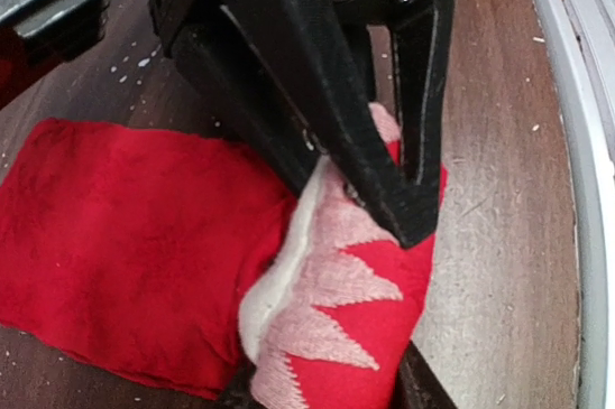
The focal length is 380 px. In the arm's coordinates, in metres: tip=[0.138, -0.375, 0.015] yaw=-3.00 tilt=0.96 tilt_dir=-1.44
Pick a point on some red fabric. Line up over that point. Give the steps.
Red fabric: pixel (128, 241)
Where the gripper would land: (332, 354)
Offset right in the image ≈ -0.064 m
Offset up in the image ≈ 0.029 m
Image right, in the arm's axes = (cos(yaw), sin(yaw)) = (cos(-3.00), sin(-3.00)) = (-0.990, -0.141)
Image up, in the arm's axes = (-sin(yaw), cos(yaw)) = (0.141, -0.990)
Move = offset right * image right + offset up * image up = -0.064 * (-0.990, -0.141) + 0.029 * (0.141, -0.990) = (0.067, -0.020) m
Goal = tip + move = (0.138, -0.375) + (0.067, -0.020) = (0.205, -0.395) m
Length of the move = sqrt(0.067^2 + (-0.020)^2) = 0.070 m
Lined up already (within 0.02 m)? 0.070 >= 0.02, so no
